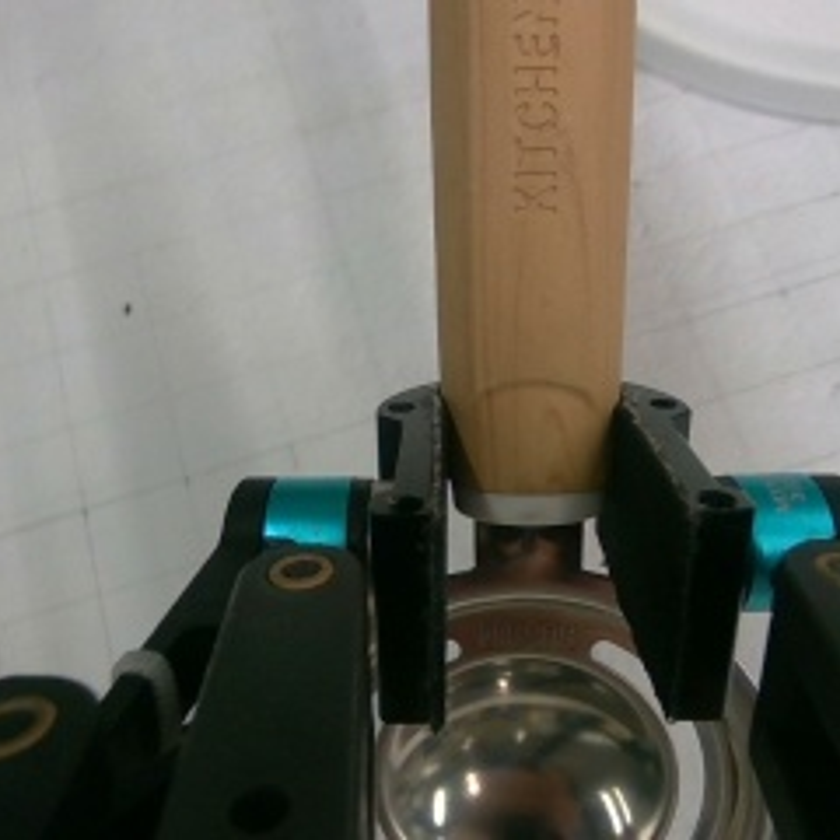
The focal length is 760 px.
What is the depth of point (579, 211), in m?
0.092
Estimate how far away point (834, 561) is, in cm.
6.9
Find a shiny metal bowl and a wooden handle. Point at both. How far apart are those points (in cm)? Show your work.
Shiny metal bowl: pixel (530, 750), depth ≈ 8.5 cm
Wooden handle: pixel (530, 264), depth ≈ 9.2 cm
Gap in the image plane ≈ 5.6 cm
Depth gap = 9.2 − 8.5 = 0.7 cm
Distance = √(gap in the image plane² + depth gap²) = √(5.6² + 0.7²) = 5.6 cm
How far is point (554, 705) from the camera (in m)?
0.085
